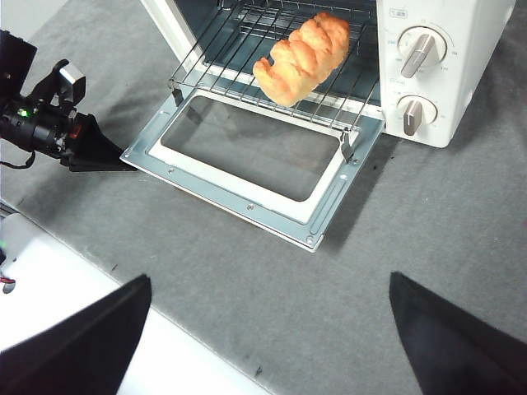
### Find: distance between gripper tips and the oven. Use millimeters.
244

